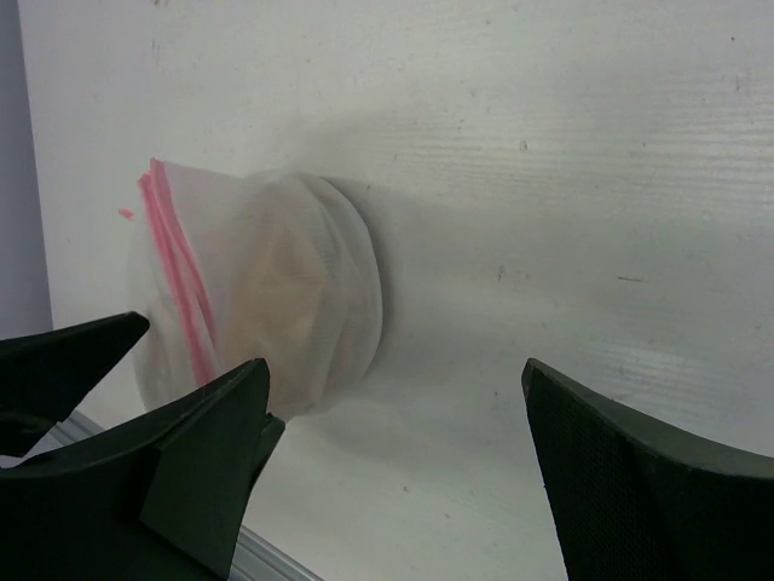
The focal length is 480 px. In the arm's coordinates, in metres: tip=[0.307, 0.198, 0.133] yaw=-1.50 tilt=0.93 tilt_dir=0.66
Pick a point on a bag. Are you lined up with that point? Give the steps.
Bag: at (255, 303)
Spot straight below the gripper: (534, 304)
Error right in the image ≈ -0.102 m
Error up in the image ≈ 0.003 m
Image right, in the arm's axes = (cos(yaw), sin(yaw)) = (cos(-1.50), sin(-1.50)) = (0.071, -0.997)
Image up, in the arm's axes = (-sin(yaw), cos(yaw)) = (0.997, 0.071)
Move = error right * image right + error up * image up = -0.102 * (0.071, -0.997) + 0.003 * (0.997, 0.071) = (-0.004, 0.102) m
Target = tip + move = (0.307, 0.198) + (-0.004, 0.102) = (0.303, 0.300) m
Distance to move = sqrt((-0.004)^2 + 0.102^2) = 0.102 m
Lined up (within 0.02 m)? 0.102 >= 0.02, so no
